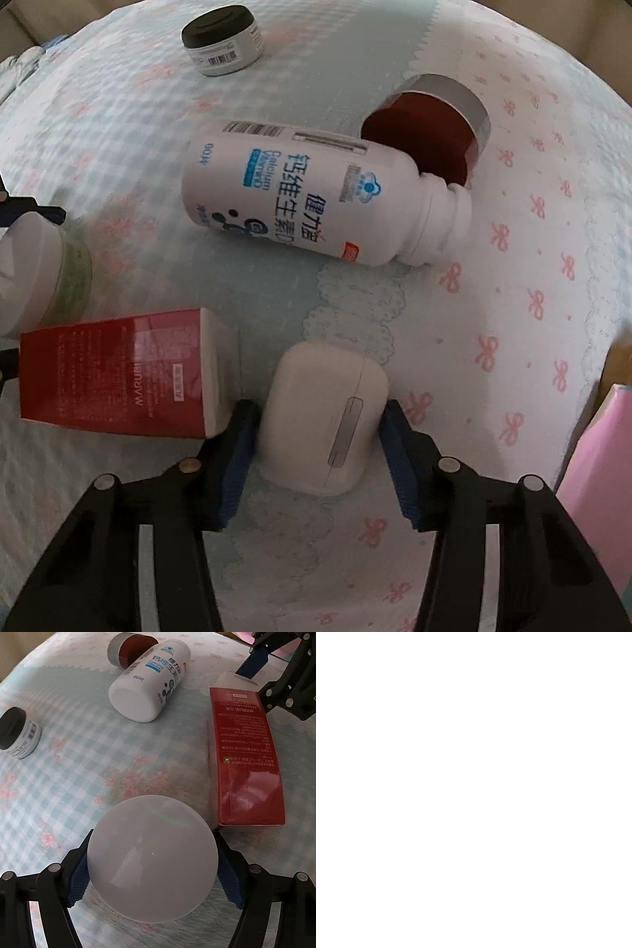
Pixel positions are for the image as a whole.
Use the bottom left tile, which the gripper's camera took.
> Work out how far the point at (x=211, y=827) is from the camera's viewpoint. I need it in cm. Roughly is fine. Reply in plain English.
The distance between the lens and the point at (x=211, y=827) is 11 cm.
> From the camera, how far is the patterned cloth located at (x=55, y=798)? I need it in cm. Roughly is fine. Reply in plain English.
From the viewpoint of this photo, the patterned cloth located at (x=55, y=798) is 14 cm away.
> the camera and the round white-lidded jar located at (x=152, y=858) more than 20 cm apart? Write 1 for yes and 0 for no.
0
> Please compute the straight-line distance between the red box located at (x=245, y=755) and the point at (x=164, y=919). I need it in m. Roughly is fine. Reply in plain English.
The red box located at (x=245, y=755) and the point at (x=164, y=919) sit about 0.10 m from each other.
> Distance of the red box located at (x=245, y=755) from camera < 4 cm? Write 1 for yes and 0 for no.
0
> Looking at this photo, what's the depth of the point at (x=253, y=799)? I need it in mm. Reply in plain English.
The point at (x=253, y=799) lies at roughly 83 mm from the camera.
